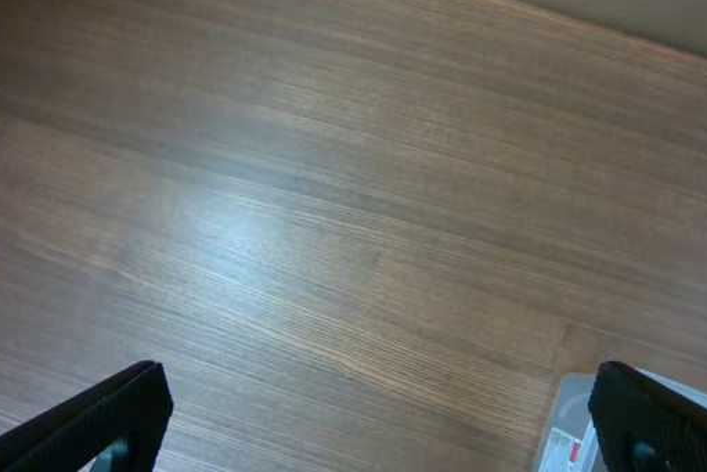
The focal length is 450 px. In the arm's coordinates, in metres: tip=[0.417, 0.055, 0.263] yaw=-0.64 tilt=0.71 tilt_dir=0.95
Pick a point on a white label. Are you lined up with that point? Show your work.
White label: at (563, 445)
Spot straight below the gripper: (384, 350)
Error right in the picture ≈ 0.139 m
Error up in the picture ≈ -0.069 m
Picture right, in the arm's axes = (cos(yaw), sin(yaw)) = (cos(-0.64), sin(-0.64)) = (0.802, -0.597)
Picture up, in the arm's axes = (-sin(yaw), cos(yaw)) = (0.597, 0.802)
Move = error right × picture right + error up × picture up = 0.139 × (0.802, -0.597) + (-0.069) × (0.597, 0.802) = (0.070, -0.138) m
Target = tip + move = (0.417, 0.055) + (0.070, -0.138) = (0.487, -0.083) m
Distance to move = √(0.070² + (-0.138)²) = 0.155 m
Lined up (within 0.02 m)? 0.155 ≥ 0.02, so no
